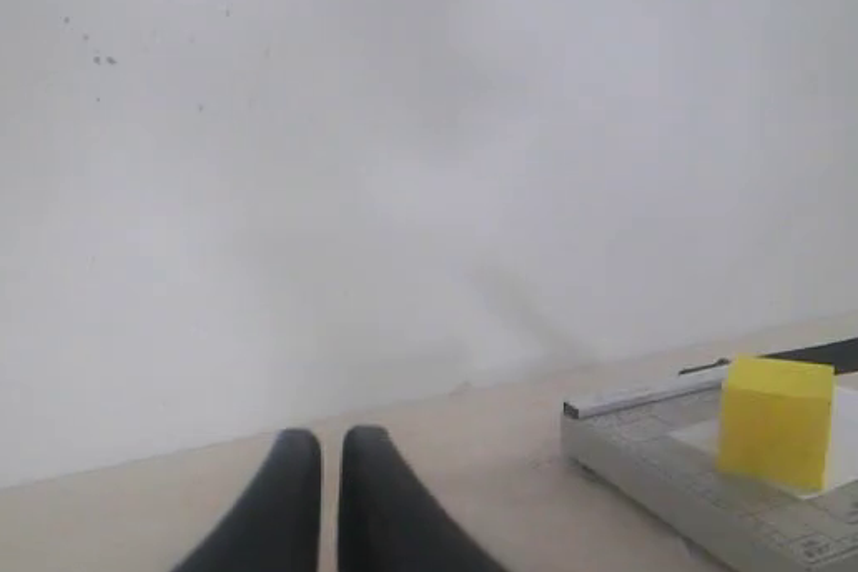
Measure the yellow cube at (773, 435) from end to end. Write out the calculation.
Real size ≈ 7.4 cm
Edge pixels: (769, 479), (781, 362)
Size in pixels = √((781 - 769)² + (479 - 362)²) = 118 px
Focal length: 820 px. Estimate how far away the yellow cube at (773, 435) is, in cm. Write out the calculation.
Depth = focal length · real size / size in pixels = 820 · 7.4 / 118 = 51.4 cm
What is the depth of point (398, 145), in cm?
68.4
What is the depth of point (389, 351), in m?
0.740
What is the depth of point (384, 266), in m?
0.714
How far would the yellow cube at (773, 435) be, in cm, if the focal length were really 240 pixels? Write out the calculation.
Depth = focal length · real size / size in pixels = 240 · 7.4 / 118 = 15.1 cm
